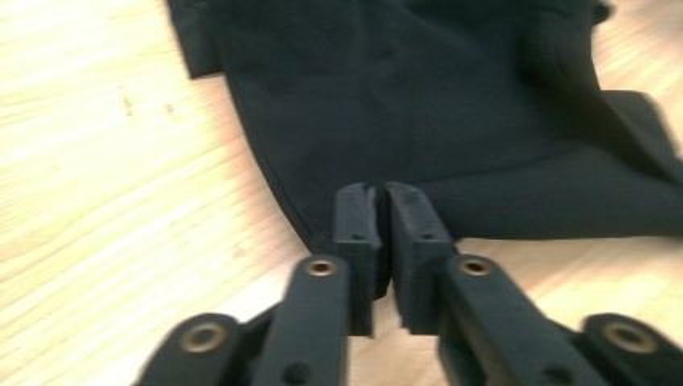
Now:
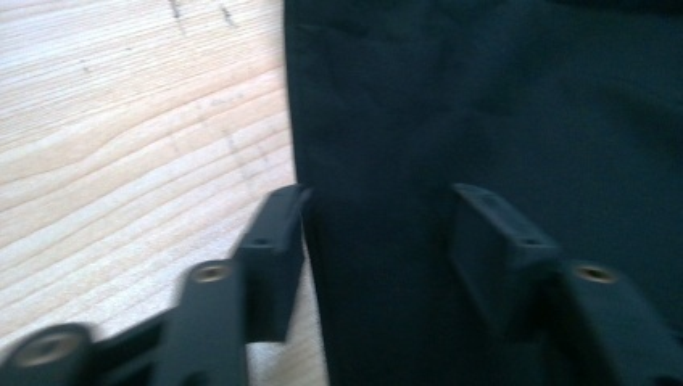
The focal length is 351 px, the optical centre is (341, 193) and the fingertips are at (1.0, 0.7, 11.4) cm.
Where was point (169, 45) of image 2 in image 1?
[123, 140]
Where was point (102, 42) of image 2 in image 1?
[67, 142]
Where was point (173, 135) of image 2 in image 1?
[123, 216]
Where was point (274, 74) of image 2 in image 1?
[206, 158]
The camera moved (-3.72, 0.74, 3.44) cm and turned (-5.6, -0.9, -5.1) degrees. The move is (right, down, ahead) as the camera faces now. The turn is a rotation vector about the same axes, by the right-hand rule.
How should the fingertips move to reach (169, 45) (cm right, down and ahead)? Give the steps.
In image 1: (123, 140)
Lens distortion: small
Without the rotation = (123, 140) rotated by (5.6, 0.9, 5.1) degrees = (133, 86)
Parallax in y = 86 - 45 = 41 px
Pixels from centre = 86 - 193 = -107 px
Depth = (focal length * move down - pixels from centre * move ahead) / parallax = (351 * 0.74 - (-107) * 3.44) / 41 = (259.74 - (-368.08)) / 41 = 627.82 / 41 = 15.3 cm
Right of the camera = (x - centre x) * depth / focal length = (169 - 341) * 15.3 / 351 = -7.5 cm
Down from the camera = (y - centre y) * depth / focal length = (45 - 193) * 15.3 / 351 = -6.5 cm
Offset = (right, down, depth) - fingertips = (-7.5, -6.5, 15.3) - (1.0, 0.7, 11.4) = (-8.5, -7.2, 3.9) cm
Between the fingers? no
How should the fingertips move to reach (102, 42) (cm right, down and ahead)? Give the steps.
In image 1: (67, 142)
Lens distortion: small
Without the rotation = (67, 142) rotated by (5.6, 0.9, 5.1) degrees = (77, 83)
Parallax in y = 83 - 42 = 41 px
Pixels from centre = 83 - 193 = -110 px
Depth = (focal length * move down - pixels from centre * move ahead) / parallax = (351 * 0.74 - (-110) * 3.44) / 41 = (259.74 - (-378.4)) / 41 = 638.14 / 41 = 15.6 cm
Right of the camera ~ -10.8 cm
Down from the camera ~ -6.8 cm
Offset = (right, down, depth) - fingertips = (-10.8, -6.8, 15.6) - (1.0, 0.7, 11.4) = (-11.8, -7.5, 4.2) cm
Between the fingers? no
